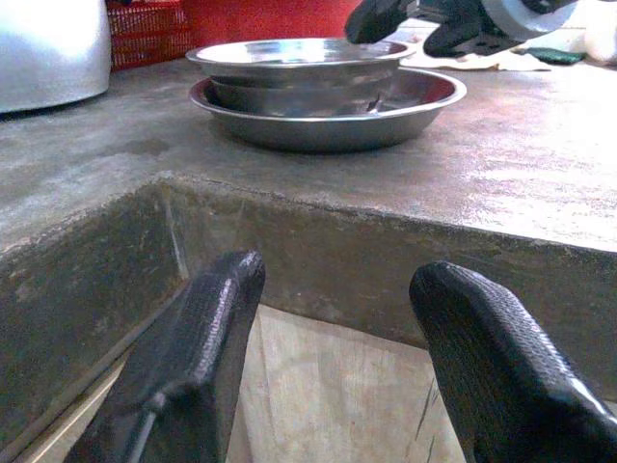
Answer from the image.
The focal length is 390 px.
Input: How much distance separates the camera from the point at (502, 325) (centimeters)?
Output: 6.8cm
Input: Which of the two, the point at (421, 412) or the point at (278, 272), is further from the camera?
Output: The point at (421, 412)
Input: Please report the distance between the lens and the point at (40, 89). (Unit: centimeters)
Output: 33.9cm
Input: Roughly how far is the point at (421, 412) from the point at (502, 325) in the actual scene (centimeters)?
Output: 22.5cm
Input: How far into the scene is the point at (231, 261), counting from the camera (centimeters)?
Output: 9.1cm
